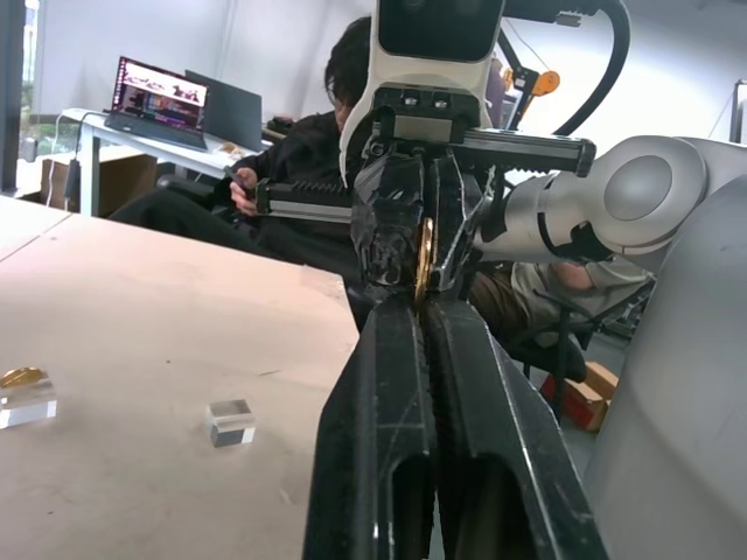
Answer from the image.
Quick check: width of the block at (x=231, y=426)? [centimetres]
3.1 cm wide.
